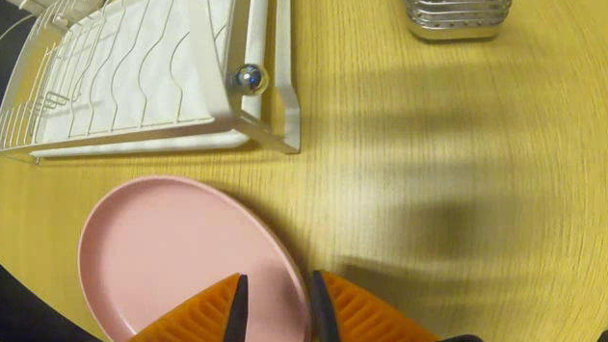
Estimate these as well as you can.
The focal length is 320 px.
I want to know how far the yellow wooden table at column 518, row 179 is from the camera. 0.160 m
depth of the pink plate at column 171, row 265 0.219 m
I'd like the distance from the camera to point column 356, row 339. 0.090 m
Tell me the distance between the yellow wooden table at column 518, row 179 and the pink plate at column 171, row 265. 0.251 m
dist point column 297, row 133 to point column 385, row 179? 0.069 m
How do point column 385, row 179 and point column 272, row 64 compare, which is closer to the camera? point column 385, row 179
